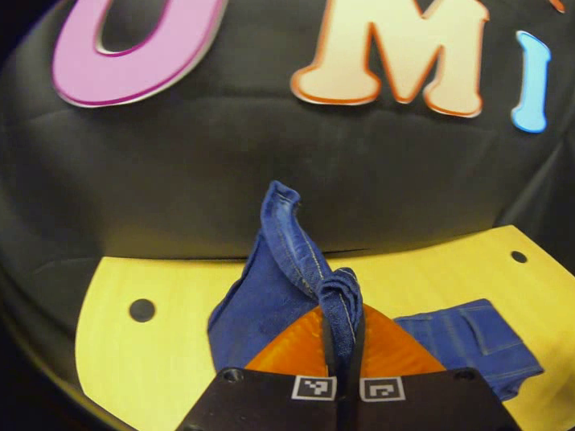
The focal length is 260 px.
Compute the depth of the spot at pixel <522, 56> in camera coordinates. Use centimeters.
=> 22.6 centimeters
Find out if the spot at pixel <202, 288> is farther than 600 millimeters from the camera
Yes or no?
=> No
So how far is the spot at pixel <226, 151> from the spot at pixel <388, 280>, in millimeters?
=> 352 millimeters
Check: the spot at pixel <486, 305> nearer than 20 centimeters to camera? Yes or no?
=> No
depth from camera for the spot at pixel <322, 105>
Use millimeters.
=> 285 millimeters
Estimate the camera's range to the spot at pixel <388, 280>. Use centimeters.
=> 41.5 centimeters
